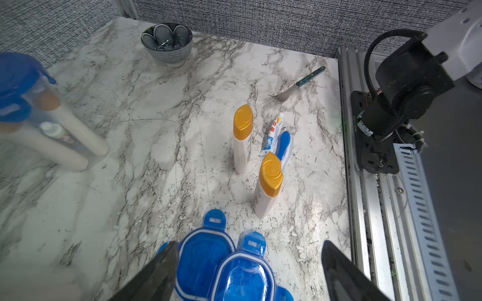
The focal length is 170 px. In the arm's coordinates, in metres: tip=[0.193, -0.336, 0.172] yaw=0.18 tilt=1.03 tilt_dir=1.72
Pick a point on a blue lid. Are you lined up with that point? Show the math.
Blue lid: at (206, 246)
Going straight down, the gripper lands at: (240, 258)
Offset right in the picture ≈ -0.045 m
Offset up in the picture ≈ 0.014 m
Picture right, in the arm's axes = (cos(yaw), sin(yaw)) = (cos(0.18), sin(0.18)) = (0.984, 0.179)
Picture up, in the arm's axes = (-sin(yaw), cos(yaw)) = (-0.179, 0.984)
Move = offset right · picture right + offset up · picture up = -0.045 · (0.984, 0.179) + 0.014 · (-0.179, 0.984) = (-0.047, 0.006) m
Target = tip + move = (0.193, -0.336) + (-0.047, 0.006) = (0.146, -0.330) m
Length of the move = √((-0.047)² + 0.006²) = 0.047 m
Lined up (within 0.02 m)? 0.047 ≥ 0.02, so no
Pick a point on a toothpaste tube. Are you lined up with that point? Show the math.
Toothpaste tube: at (270, 144)
Going straight down, the gripper lands at: (240, 258)
Offset right in the picture ≈ 0.052 m
Offset up in the picture ≈ 0.166 m
Picture right, in the arm's axes = (cos(yaw), sin(yaw)) = (cos(0.18), sin(0.18)) = (0.984, 0.179)
Picture up, in the arm's axes = (-sin(yaw), cos(yaw)) = (-0.179, 0.984)
Move = offset right · picture right + offset up · picture up = 0.052 · (0.984, 0.179) + 0.166 · (-0.179, 0.984) = (0.021, 0.173) m
Target = tip + move = (0.193, -0.336) + (0.021, 0.173) = (0.214, -0.163) m
Length of the move = √(0.021² + 0.173²) = 0.174 m
Lined up (within 0.02 m)? 0.174 ≥ 0.02, so no
